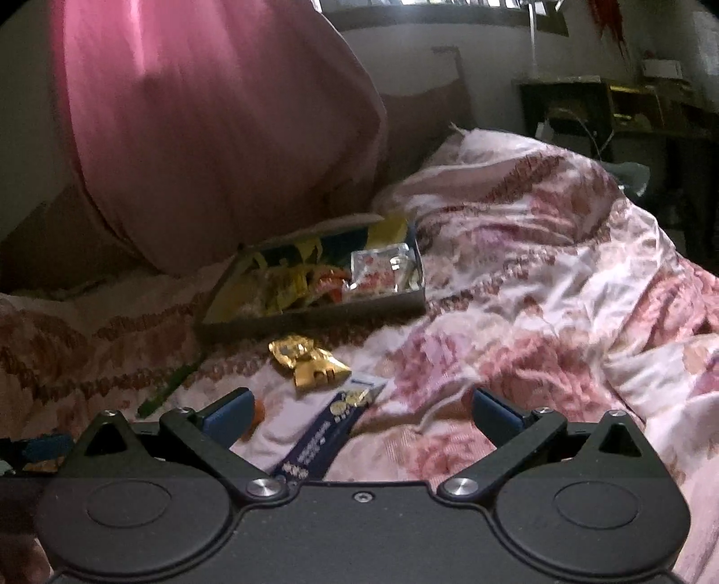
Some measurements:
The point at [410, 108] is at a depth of 86 centimeters.
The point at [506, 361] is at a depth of 30 centimeters.
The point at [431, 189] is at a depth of 64 centimeters.
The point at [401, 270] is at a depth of 48 centimeters.
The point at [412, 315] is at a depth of 43 centimeters.
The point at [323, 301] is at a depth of 51 centimeters.
